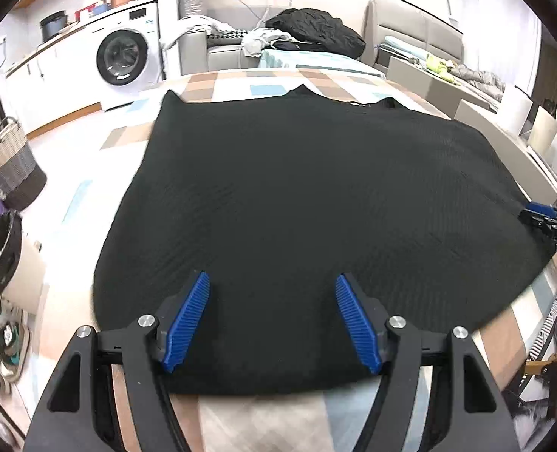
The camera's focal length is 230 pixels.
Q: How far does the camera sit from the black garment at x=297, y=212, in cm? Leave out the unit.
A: 17.9
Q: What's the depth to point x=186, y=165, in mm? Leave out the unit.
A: 208
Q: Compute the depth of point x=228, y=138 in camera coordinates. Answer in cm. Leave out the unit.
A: 24.4
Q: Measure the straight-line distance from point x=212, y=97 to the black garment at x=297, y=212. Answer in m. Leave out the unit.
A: 0.330
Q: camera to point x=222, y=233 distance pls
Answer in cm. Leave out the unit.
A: 16.2
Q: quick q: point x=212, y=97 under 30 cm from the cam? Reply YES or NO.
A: NO.
